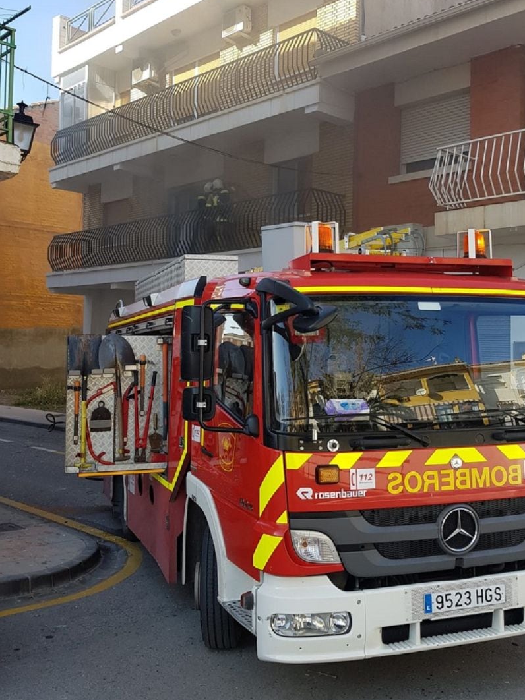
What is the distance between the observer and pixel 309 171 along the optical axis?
15415 millimetres

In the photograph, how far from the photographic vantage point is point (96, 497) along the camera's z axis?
10.4 metres

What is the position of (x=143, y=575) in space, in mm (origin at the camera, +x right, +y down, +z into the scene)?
(-1027, 1943, 6688)

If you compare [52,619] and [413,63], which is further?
[413,63]

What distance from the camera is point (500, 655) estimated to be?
15.5 feet

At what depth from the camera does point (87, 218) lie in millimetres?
22273

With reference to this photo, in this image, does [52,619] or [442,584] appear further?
[52,619]

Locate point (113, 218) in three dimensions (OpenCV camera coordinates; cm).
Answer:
(-425, -374, 2150)

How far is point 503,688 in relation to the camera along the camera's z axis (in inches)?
168

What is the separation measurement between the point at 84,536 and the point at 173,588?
6.25 feet

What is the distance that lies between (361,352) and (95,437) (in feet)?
8.28

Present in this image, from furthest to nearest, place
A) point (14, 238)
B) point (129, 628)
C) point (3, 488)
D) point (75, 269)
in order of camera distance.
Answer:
point (14, 238) → point (75, 269) → point (3, 488) → point (129, 628)

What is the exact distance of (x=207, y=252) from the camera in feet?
56.1

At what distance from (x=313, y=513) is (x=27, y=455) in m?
10.8

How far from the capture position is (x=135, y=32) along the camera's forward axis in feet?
63.5

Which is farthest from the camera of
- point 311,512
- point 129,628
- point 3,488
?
point 3,488

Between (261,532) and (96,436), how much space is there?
2.23 meters

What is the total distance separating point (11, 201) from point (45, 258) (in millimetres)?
2346

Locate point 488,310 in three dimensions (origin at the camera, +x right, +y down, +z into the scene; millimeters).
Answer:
(1288, -225, 4379)

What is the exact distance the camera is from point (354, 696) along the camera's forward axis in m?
4.18

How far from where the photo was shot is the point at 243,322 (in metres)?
4.27

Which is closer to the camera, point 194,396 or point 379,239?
point 194,396

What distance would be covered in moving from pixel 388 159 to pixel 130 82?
10.7m
